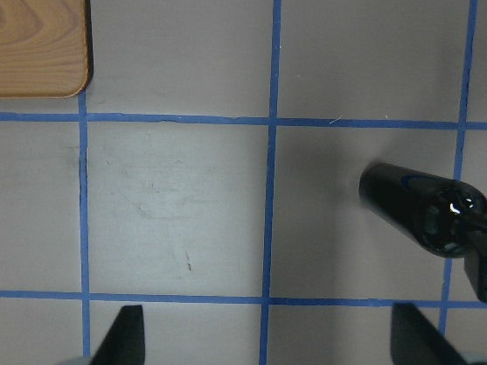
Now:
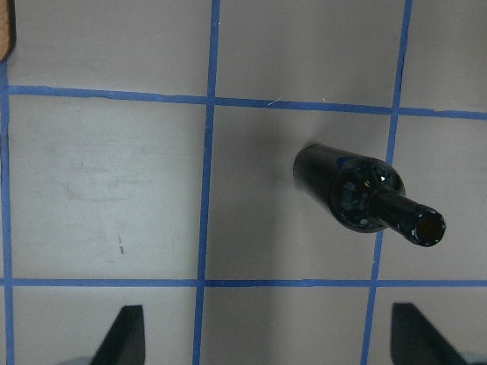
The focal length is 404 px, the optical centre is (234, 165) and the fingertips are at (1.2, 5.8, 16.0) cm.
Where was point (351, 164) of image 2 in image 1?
[430, 186]
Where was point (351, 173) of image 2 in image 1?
[434, 197]
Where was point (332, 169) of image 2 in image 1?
[402, 189]
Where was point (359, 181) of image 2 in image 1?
[443, 205]
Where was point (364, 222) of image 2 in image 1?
[449, 247]
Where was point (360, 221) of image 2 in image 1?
[445, 246]
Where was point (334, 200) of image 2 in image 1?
[417, 224]
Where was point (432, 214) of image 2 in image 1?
out of view
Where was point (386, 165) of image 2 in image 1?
[470, 187]
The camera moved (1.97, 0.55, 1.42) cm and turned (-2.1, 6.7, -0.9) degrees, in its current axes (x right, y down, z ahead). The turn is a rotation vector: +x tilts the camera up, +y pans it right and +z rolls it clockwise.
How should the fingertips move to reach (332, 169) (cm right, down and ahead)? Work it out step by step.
Same point in image 1: (402, 189)
Lens distortion: small
Corrected for the turn = (402, 189) rotated by (2.1, -6.7, 0.9) degrees = (348, 176)
Disparity in x = 348 - 332 = 16 px
Pixels from centre = 348 - 234 = 114 px
Depth = (focal length · move right - pixels from centre · move ahead) / disparity = (404 · 1.97 - 114 · 1.42) / 16 = (795.88 - 161.88) / 16 = 634 / 16 = 39.6 cm
Right of the camera = (x - centre x) · depth / focal length = (332 - 234) · 39.6 / 404 = 9.6 cm
Down from the camera = (y - centre y) · depth / focal length = (169 - 165) · 39.6 / 404 = 0.4 cm
From the fingertips = (right, down, depth) - fingertips = (9.6, 0.4, 39.6) - (1.2, 5.8, 16.0) = (8.4, -5.4, 23.6) cm
Would the fingertips close on that exact spot? no
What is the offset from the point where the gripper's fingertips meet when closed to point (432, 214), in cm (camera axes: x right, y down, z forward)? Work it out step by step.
Same point in image 1: out of view, so can't triangulate
Depth by eye ≈ 28.1 cm
Right of the camera = (x - centre x) · depth / focal length = (432 - 234) · 28.1 / 404 = 13.8 cm
Down from the camera = (y - centre y) · depth / focal length = (214 - 165) · 28.1 / 404 = 3.4 cm
From the fingertips = (right, down, depth) - fingertips = (13.8, 3.4, 28.1) - (1.2, 5.8, 16.0) = (12.6, -2.4, 12.1) cm
Would the fingertips close on that exact spot? no
